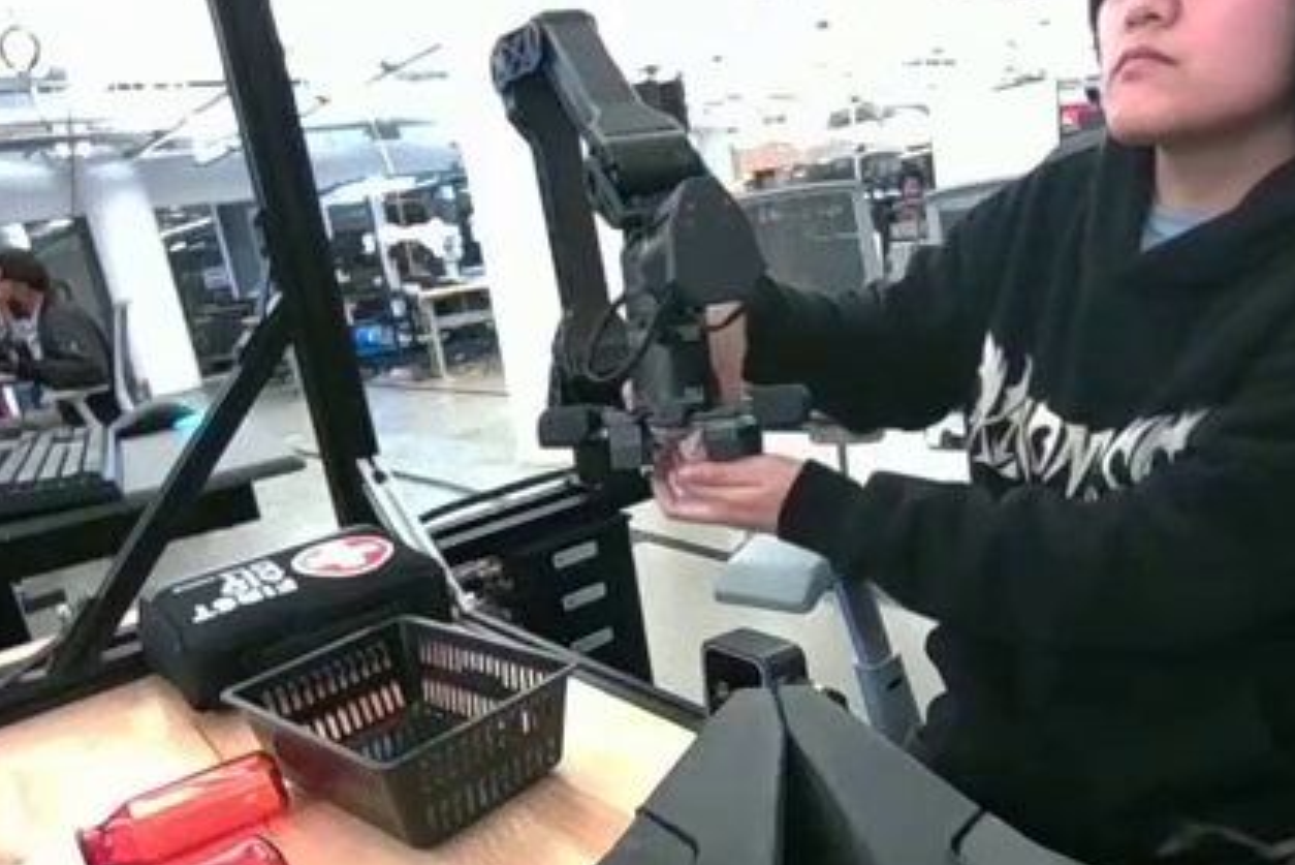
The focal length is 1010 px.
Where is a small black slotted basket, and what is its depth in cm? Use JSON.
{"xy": [407, 720], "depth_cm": 57.7}
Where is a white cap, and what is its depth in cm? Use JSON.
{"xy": [54, 863], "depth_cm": 48.1}
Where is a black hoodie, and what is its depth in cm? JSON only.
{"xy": [1197, 565], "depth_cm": 50.1}
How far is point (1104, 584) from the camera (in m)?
0.524
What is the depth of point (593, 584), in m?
0.952
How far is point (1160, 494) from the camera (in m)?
0.515
